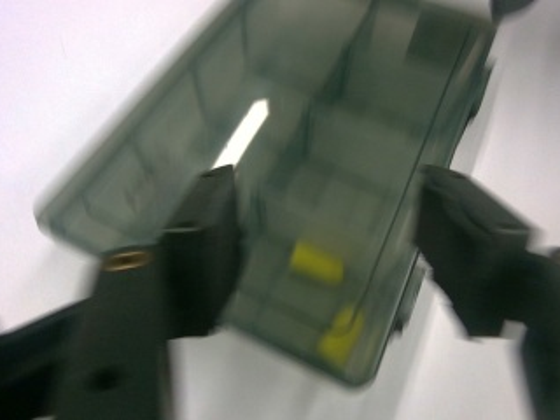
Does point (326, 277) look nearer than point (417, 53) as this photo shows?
Yes

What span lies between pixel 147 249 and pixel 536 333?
0.076 meters

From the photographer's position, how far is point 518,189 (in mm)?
197

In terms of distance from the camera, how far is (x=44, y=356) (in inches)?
2.56

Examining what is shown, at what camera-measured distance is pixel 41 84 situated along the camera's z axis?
22.9cm

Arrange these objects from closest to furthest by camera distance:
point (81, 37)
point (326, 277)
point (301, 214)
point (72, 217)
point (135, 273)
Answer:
point (135, 273), point (72, 217), point (326, 277), point (301, 214), point (81, 37)

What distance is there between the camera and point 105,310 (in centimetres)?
6.4

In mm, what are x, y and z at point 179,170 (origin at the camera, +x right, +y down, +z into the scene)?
(-52, -21, 202)

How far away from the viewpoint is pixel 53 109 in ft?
0.725

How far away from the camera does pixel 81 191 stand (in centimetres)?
14.8

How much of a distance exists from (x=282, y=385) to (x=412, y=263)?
7.4 centimetres

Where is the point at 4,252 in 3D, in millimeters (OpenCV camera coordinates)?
(-129, 20, 184)

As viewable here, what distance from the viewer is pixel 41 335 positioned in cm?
6.6

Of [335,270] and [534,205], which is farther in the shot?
[534,205]

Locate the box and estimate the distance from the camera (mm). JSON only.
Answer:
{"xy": [282, 175], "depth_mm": 199}

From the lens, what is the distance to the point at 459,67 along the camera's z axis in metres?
0.177

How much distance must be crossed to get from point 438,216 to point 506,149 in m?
0.154
